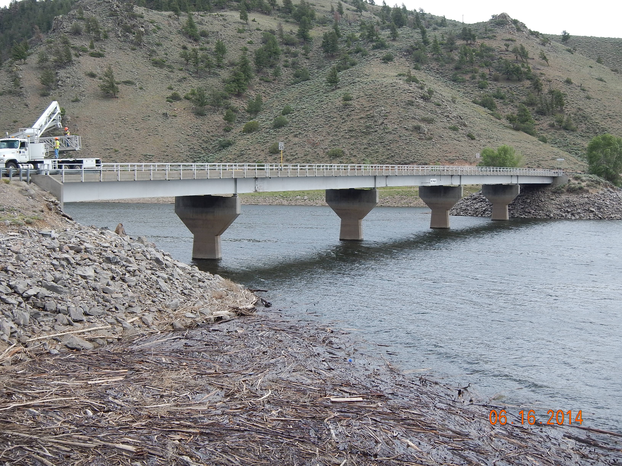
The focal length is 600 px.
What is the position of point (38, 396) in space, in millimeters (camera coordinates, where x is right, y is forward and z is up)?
(-6441, 14102, -3866)

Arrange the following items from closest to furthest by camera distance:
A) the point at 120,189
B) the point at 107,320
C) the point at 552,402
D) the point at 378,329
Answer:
the point at 552,402
the point at 107,320
the point at 378,329
the point at 120,189

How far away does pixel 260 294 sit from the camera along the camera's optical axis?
98.7ft

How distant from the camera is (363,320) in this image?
2514 centimetres

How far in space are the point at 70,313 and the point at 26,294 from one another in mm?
1445

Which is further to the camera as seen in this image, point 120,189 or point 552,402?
point 120,189

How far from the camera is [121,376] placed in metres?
15.9

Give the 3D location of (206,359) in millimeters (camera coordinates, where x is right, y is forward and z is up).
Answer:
(-3181, 18141, -3848)

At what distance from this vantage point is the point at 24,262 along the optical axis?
2058 cm

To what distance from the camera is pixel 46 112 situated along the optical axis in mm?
39469

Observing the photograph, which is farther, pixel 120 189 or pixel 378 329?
pixel 120 189

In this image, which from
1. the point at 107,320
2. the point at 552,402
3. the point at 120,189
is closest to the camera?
the point at 552,402

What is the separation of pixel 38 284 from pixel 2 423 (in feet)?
26.3

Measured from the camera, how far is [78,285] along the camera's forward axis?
20922 mm

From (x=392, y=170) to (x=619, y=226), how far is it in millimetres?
30169

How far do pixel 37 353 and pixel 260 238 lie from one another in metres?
37.8

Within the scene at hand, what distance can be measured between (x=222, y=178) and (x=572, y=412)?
92.2ft

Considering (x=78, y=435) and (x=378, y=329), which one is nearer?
(x=78, y=435)

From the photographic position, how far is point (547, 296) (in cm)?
3095

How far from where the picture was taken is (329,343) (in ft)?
69.3

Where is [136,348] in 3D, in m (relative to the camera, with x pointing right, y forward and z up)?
(-5.44, 18.53, -3.60)

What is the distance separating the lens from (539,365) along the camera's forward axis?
64.4 feet

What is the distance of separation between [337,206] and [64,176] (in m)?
30.5
